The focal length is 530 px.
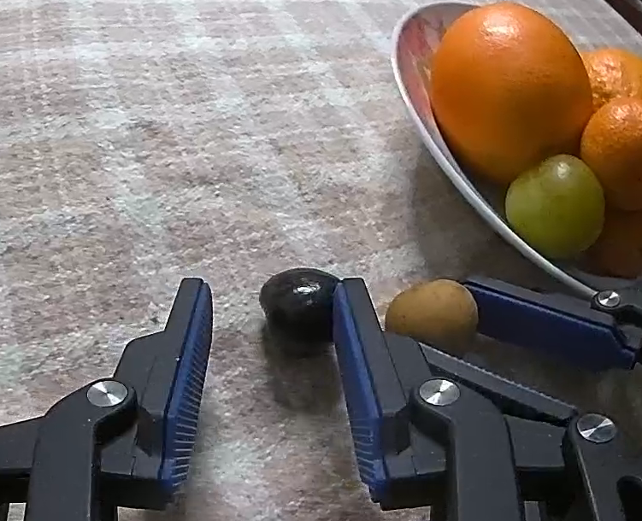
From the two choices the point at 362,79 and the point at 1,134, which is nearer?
the point at 1,134

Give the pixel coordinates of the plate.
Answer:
(412, 70)

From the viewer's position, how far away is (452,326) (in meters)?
0.142

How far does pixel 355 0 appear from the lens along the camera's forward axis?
0.266m

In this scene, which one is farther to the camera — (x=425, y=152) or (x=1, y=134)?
(x=425, y=152)

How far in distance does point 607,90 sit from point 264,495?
0.615 feet

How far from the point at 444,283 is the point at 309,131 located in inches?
3.25

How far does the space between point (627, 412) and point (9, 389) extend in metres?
0.199

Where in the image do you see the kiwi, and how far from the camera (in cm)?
(433,313), 14.3 cm

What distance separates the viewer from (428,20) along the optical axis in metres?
0.217

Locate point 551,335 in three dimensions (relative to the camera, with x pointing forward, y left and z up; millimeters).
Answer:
(140, -66, -23)

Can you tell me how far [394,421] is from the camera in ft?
0.267

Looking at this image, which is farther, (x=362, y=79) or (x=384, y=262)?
(x=362, y=79)

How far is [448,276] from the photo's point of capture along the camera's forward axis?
0.179 m

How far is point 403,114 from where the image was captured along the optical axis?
8.70 inches

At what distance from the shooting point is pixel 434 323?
14.2 cm

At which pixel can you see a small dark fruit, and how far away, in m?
[298,298], 0.124 m

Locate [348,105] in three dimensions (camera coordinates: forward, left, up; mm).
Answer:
(211, -12, 64)

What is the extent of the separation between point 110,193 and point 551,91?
14.7 centimetres

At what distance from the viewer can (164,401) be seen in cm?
8.1
